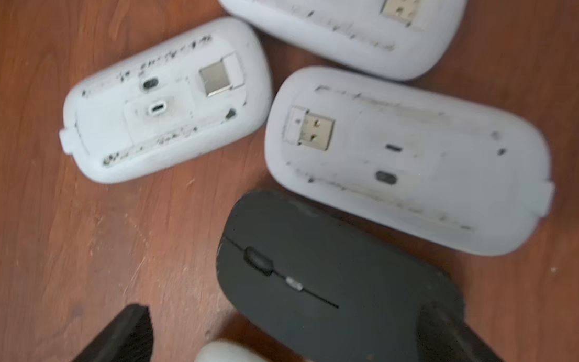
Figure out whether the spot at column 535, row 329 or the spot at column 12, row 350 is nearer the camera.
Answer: the spot at column 535, row 329
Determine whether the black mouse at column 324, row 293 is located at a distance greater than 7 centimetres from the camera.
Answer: yes
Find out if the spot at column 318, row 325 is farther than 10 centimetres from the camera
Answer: yes
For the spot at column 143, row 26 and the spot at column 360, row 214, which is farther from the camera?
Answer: The spot at column 143, row 26 is more distant.
